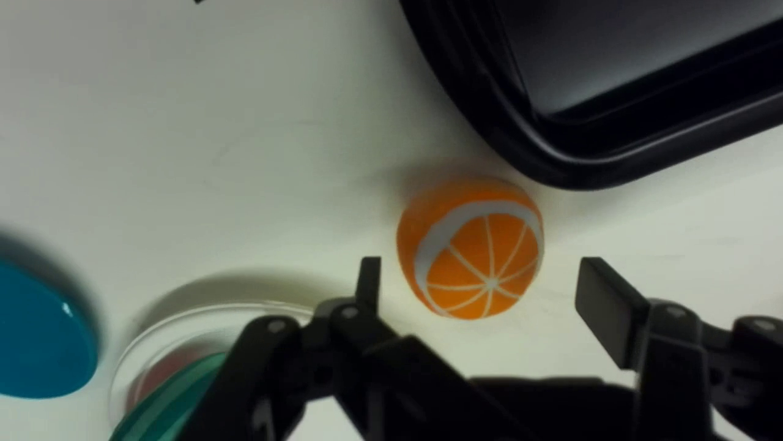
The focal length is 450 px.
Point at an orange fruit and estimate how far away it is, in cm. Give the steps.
Pixel: (473, 254)
Opposite edges: (397, 248), (543, 248)
Size in pixels = 543 - 397 = 146 px
Real size ≈ 5.5 cm
Depth = focal length · real size / size in pixels = 450 · 5.5 / 146 = 17.0 cm
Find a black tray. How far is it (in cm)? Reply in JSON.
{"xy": [618, 62], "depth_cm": 16.2}
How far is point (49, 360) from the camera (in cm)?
23.4
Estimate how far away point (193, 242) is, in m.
0.206
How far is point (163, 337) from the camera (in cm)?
21.9
